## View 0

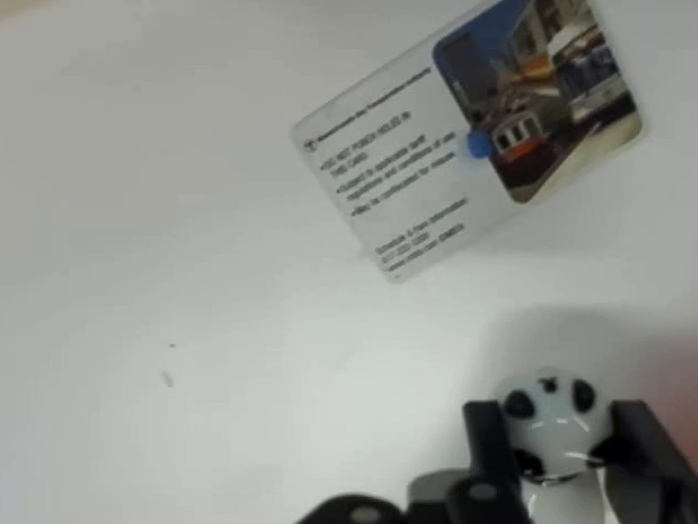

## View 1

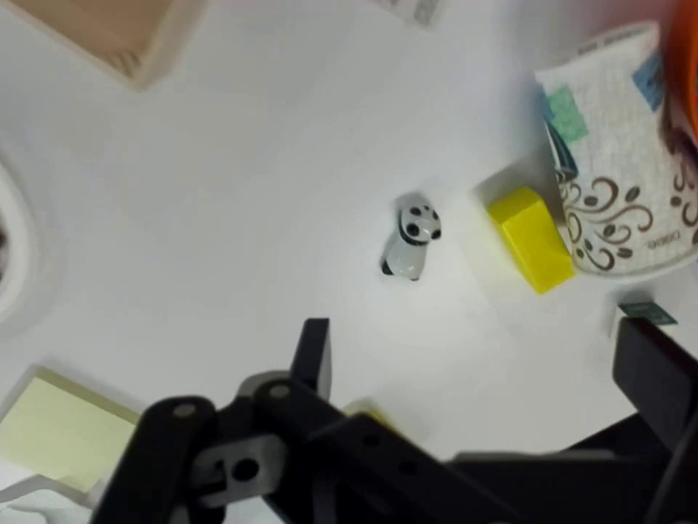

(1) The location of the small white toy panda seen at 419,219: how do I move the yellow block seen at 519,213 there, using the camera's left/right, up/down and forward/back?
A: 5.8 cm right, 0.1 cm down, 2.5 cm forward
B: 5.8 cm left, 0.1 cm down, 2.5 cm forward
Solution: B
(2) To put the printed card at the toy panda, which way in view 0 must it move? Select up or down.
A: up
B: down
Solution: B
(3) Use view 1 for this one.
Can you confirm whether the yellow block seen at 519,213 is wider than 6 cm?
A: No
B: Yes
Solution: A
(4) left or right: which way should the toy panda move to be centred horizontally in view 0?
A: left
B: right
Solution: A
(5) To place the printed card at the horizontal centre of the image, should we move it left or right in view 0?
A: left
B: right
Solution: A
